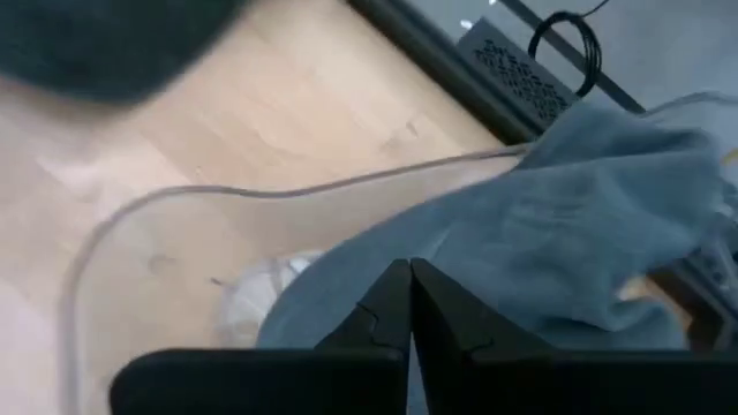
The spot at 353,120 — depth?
24.5 cm
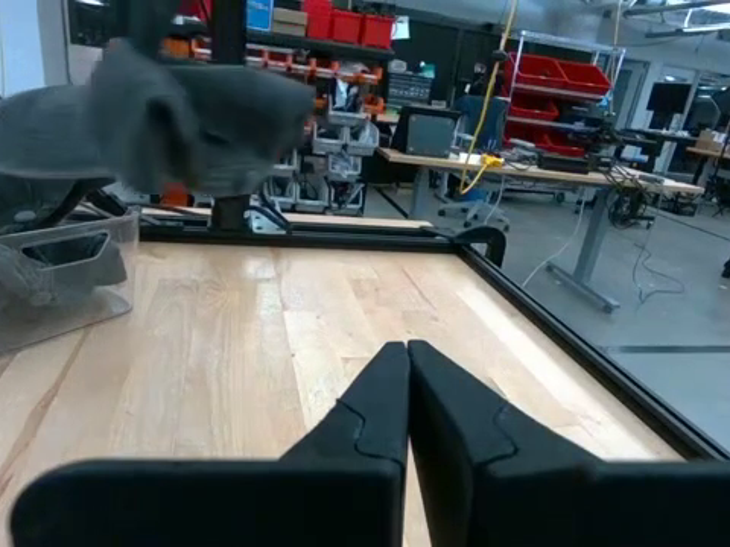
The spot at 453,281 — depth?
71.4 cm
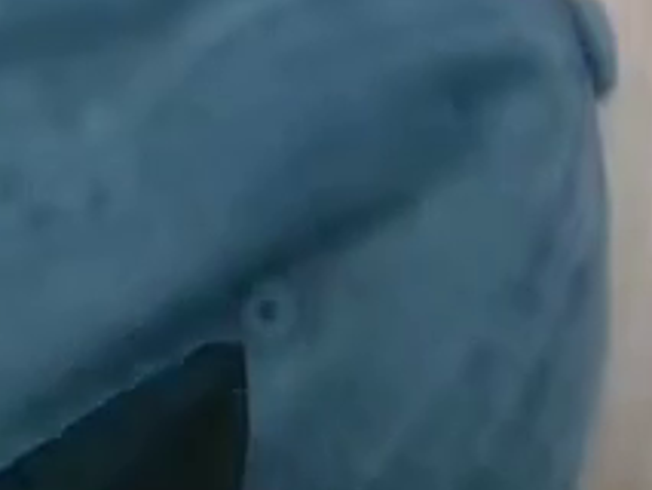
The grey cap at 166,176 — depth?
13.2 cm
